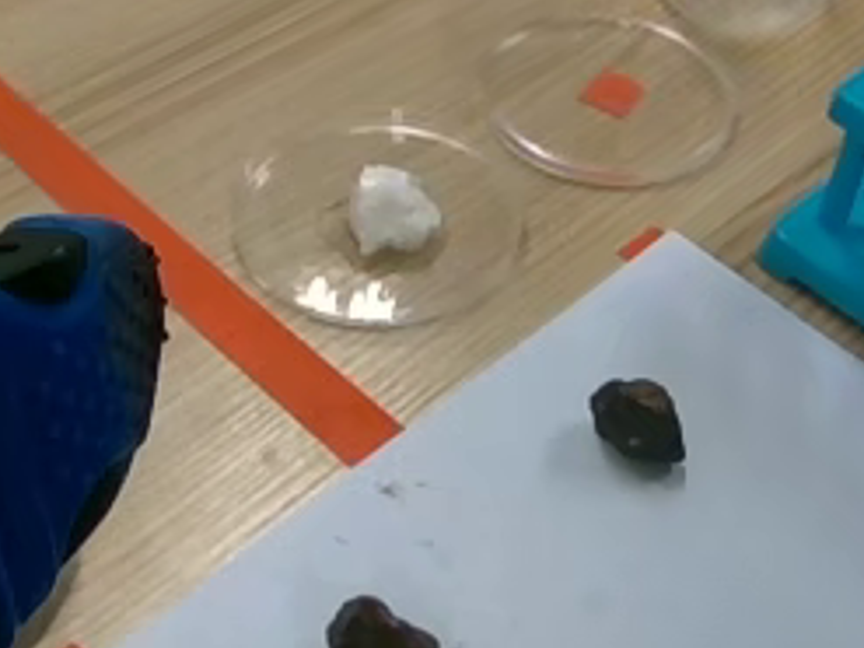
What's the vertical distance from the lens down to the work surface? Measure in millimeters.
311

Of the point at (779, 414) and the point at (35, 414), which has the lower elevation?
point at (779, 414)

